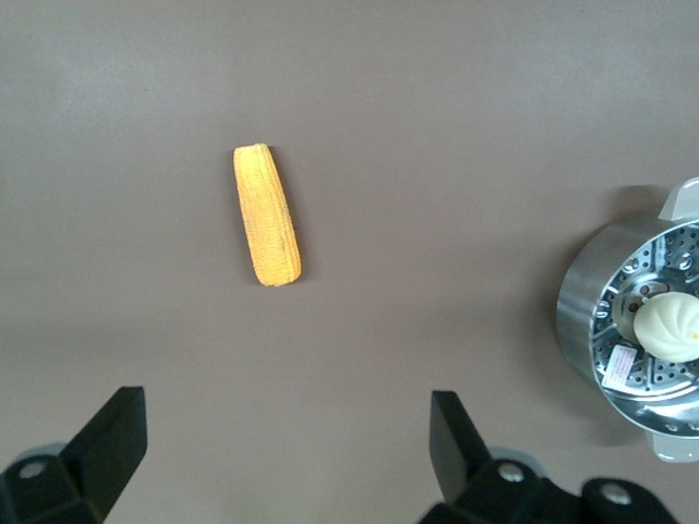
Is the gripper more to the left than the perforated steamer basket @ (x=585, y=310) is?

yes

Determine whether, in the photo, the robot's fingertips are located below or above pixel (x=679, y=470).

above

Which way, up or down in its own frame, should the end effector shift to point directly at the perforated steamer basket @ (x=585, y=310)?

down

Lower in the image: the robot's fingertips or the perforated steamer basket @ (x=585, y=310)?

the robot's fingertips

